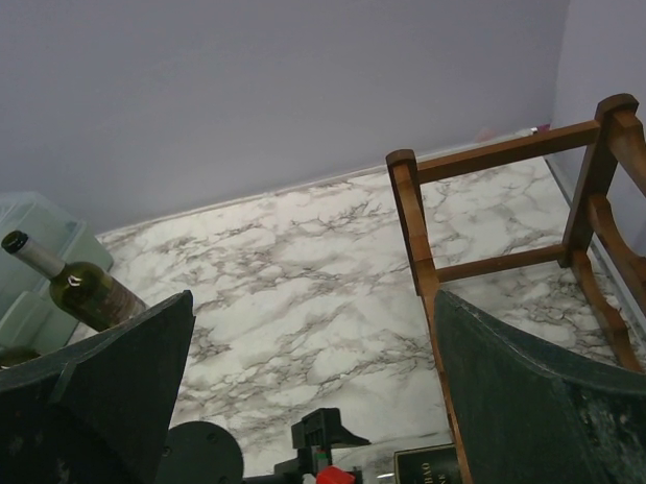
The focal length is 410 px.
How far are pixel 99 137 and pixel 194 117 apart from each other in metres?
0.188

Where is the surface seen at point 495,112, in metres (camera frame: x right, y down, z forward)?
(0.311, -0.234, 0.733)

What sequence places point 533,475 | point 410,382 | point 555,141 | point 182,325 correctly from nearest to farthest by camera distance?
point 533,475 < point 182,325 < point 555,141 < point 410,382

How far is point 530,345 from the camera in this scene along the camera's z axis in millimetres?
90

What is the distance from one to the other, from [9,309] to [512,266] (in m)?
0.780

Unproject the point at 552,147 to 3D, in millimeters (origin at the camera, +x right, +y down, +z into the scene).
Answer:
(228, -94, 401)

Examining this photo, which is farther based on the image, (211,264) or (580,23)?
(211,264)

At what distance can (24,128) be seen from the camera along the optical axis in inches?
28.90

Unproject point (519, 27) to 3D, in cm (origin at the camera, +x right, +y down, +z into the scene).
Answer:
(29.9, -32.7, 61.8)

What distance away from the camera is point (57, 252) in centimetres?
73.4

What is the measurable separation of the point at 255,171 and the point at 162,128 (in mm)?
187

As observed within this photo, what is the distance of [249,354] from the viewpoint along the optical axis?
0.634 meters

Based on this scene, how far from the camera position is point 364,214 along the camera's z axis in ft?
2.434

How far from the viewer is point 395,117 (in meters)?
0.737

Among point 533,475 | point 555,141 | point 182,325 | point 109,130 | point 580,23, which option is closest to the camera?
point 533,475

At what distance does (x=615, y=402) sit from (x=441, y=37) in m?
0.682

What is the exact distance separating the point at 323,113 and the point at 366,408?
491 millimetres

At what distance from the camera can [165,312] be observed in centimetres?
12.5

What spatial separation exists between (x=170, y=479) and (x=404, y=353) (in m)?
0.397

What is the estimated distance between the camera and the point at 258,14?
59.7 centimetres

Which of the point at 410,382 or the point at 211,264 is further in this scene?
the point at 211,264

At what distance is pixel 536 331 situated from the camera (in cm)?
53.1
